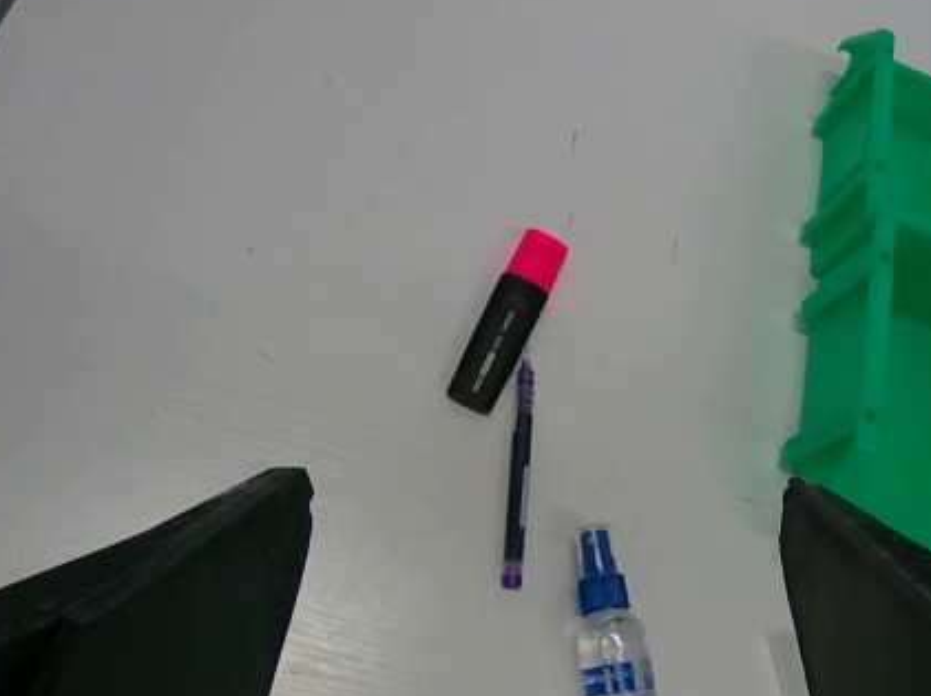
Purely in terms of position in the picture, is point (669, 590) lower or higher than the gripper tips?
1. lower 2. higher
1. lower
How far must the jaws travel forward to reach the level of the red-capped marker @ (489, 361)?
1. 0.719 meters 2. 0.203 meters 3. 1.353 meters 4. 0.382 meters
2. 0.203 meters
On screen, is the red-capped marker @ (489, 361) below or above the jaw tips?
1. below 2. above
2. above
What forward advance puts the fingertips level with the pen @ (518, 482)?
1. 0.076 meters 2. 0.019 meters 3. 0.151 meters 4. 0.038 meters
3. 0.151 meters
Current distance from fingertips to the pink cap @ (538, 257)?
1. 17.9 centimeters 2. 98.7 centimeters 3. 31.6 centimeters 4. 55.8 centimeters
3. 31.6 centimeters
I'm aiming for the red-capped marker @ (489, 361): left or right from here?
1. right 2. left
2. left
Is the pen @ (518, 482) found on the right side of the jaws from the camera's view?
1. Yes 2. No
2. No
